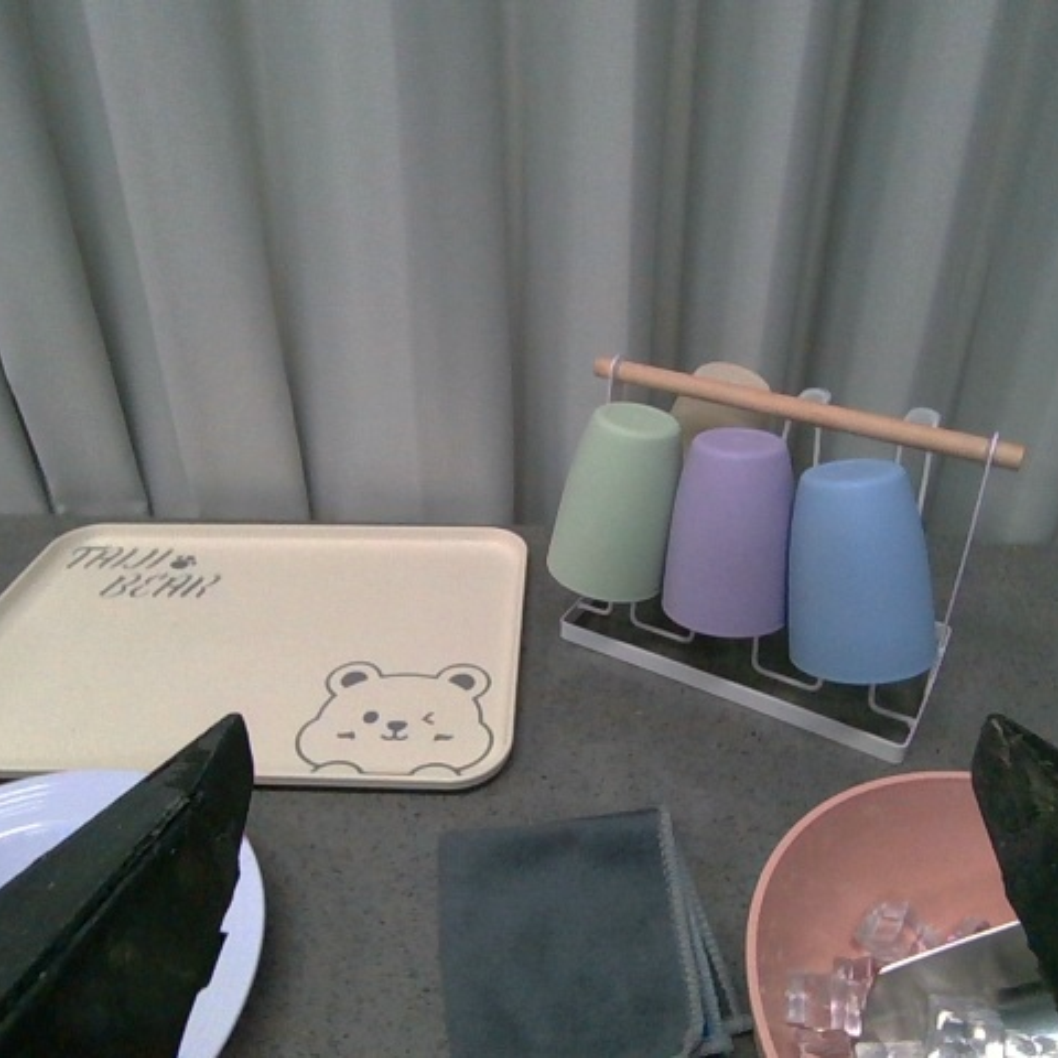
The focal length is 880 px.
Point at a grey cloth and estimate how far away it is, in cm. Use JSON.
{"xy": [578, 948], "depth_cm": 39.0}
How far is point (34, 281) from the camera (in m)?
0.637
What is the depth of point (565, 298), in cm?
66.3
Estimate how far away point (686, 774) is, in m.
0.494
